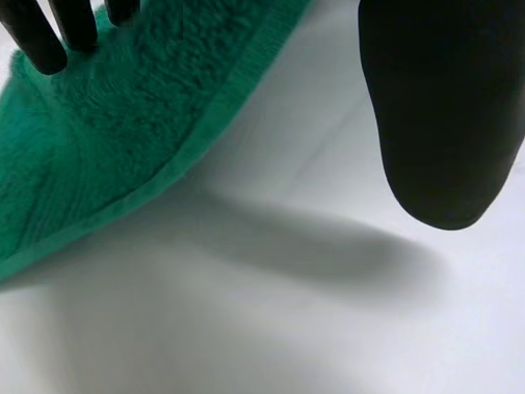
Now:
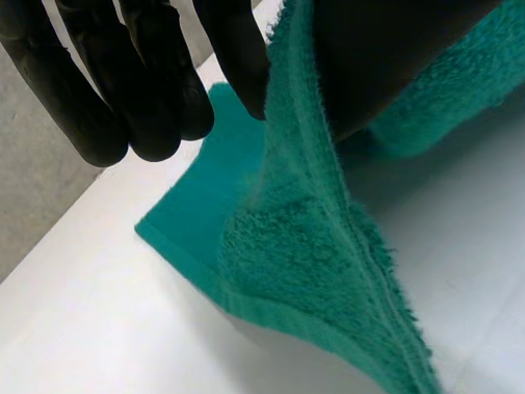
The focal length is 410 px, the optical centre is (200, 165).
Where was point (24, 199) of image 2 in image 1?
out of view
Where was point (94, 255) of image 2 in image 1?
out of view
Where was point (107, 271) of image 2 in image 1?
out of view
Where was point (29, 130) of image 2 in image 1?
out of view
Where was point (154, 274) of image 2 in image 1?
out of view
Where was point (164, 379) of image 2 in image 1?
out of view
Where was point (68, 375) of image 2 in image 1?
out of view
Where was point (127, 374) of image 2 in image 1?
out of view
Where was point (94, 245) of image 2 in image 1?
out of view
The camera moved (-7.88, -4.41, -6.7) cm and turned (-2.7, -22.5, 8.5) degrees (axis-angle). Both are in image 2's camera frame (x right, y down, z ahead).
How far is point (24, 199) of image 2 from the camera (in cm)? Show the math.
Match in image 1: out of view, so can't triangulate
Depth by eye ~ 60.6 cm
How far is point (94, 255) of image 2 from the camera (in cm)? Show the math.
Match in image 1: out of view, so can't triangulate
Depth by eye ~ 46.9 cm
